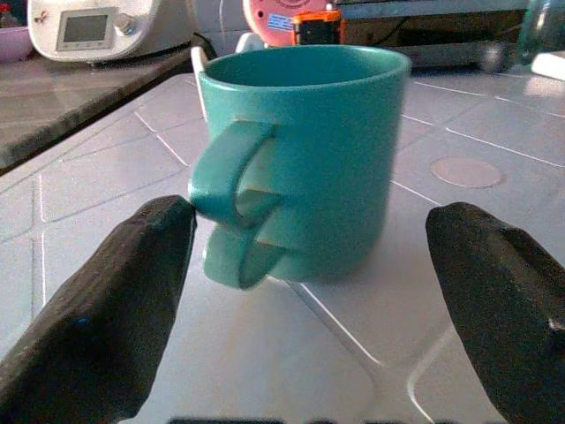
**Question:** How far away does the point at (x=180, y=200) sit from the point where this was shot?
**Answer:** 9.1 cm

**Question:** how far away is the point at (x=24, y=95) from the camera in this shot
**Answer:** 52.9 cm

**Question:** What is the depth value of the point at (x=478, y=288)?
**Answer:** 7.6 cm

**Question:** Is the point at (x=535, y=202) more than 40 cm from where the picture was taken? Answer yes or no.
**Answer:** no

